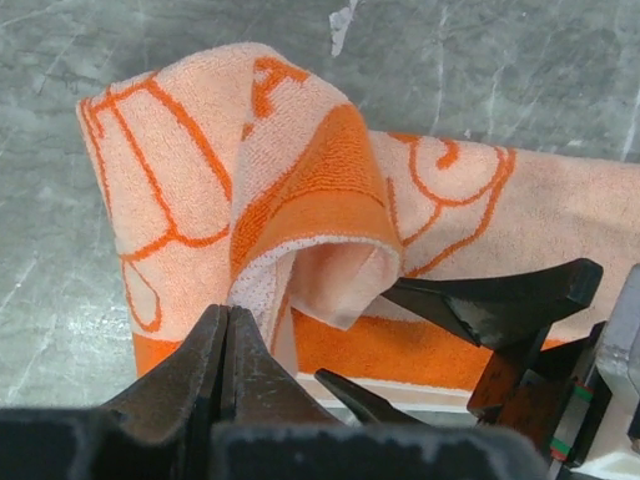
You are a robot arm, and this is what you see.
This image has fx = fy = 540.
Query: What distance is pixel (518, 200) from the camera at? Use millimetres. Leave out the unit.
Result: 343
Query: What's the distance from my viewpoint to pixel (489, 30)? Use millimetres. Leave out the unit.
Result: 326
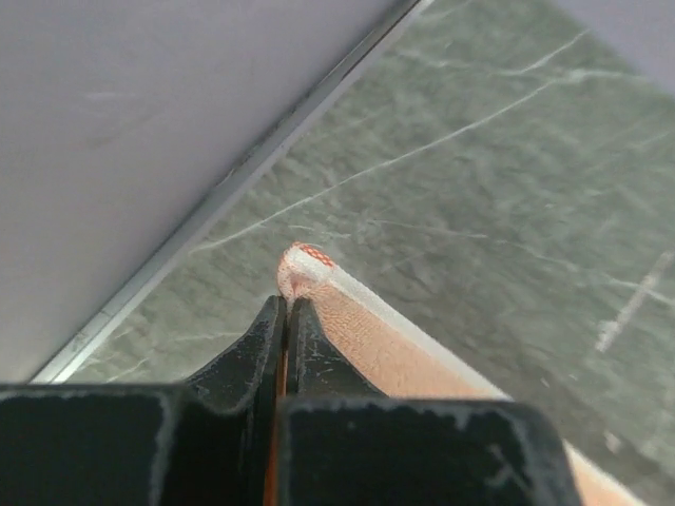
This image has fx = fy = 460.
Query: What distance is pixel (416, 155) from the camera at? Use millimetres. Leave out the unit.
Result: 364
Query: What's the distance from my viewpoint to pixel (469, 292)? Use millimetres. Leave out the unit.
Result: 347
